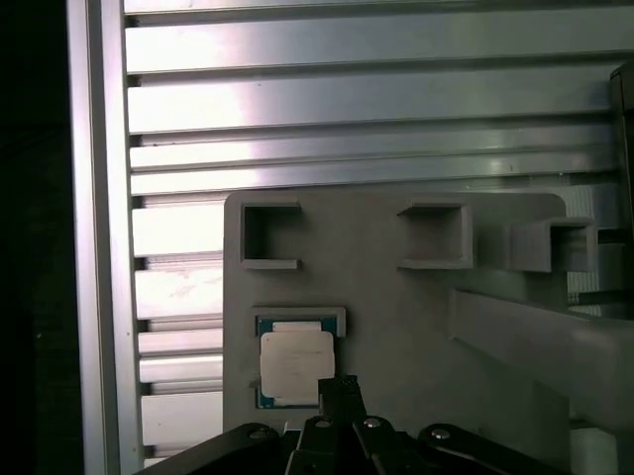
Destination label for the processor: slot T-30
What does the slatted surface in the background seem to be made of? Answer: It seems to be made of shiny, silvery metal, possibly aluminium.
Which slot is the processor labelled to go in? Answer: Slot T-30
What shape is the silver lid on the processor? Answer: It is roughly square with slightly uneven edges.
The spot at pixel <243, 219> is how far from the camera? Answer: 20.8 cm
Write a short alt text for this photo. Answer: Robot gripper above a processor in a grey fixture
